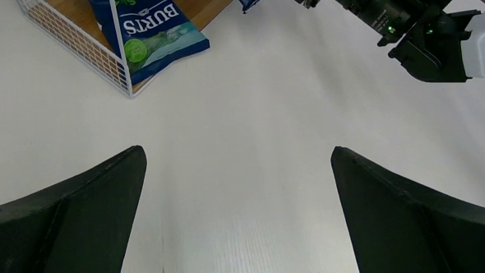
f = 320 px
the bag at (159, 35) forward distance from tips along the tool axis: 27.2 cm.
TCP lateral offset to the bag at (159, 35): Left by 11.5 cm.
